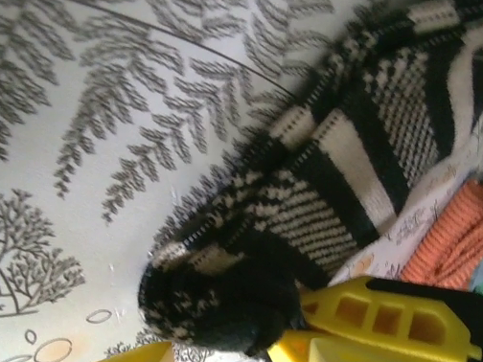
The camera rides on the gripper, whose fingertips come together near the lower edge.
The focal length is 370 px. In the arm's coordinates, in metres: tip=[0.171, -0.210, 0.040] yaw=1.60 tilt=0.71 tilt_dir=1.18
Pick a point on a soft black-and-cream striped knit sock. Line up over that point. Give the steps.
Soft black-and-cream striped knit sock: pixel (400, 94)
Spot straight below the gripper: (220, 332)
Gap right in the picture ≈ 0.072 m
Gap up in the picture ≈ 0.043 m
Picture right, in the arm's axes = (cos(yaw), sin(yaw)) = (cos(1.60), sin(1.60)) = (-0.029, 1.000)
Picture up, in the arm's axes = (-sin(yaw), cos(yaw)) = (-1.000, -0.029)
Move = gap right · picture right + gap up · picture up = 0.072 · (-0.029, 1.000) + 0.043 · (-1.000, -0.029) = (-0.045, 0.071) m
Target = tip + move = (0.171, -0.210) + (-0.045, 0.071) = (0.126, -0.139) m
Distance to move = √((-0.045)² + 0.071²) = 0.084 m
Lined up to begin with (within 0.02 m)? 0.084 ≥ 0.02, so no
